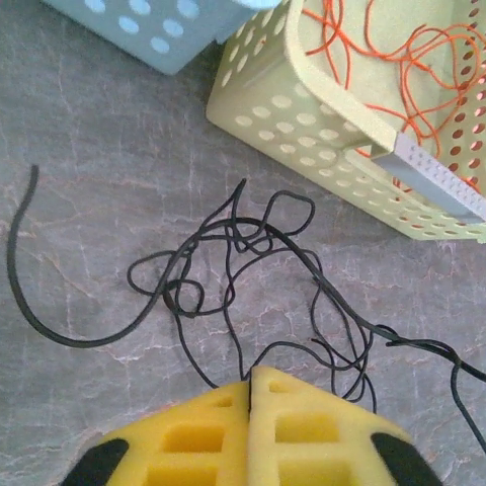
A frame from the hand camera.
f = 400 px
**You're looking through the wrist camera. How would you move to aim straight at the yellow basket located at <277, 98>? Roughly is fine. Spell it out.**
right one centimetre, up five centimetres

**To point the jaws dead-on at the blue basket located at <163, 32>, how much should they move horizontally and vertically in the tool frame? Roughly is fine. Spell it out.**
left four centimetres, up eight centimetres

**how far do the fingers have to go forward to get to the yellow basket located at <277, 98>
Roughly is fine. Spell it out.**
eleven centimetres

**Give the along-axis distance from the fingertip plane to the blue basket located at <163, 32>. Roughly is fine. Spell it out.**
twelve centimetres

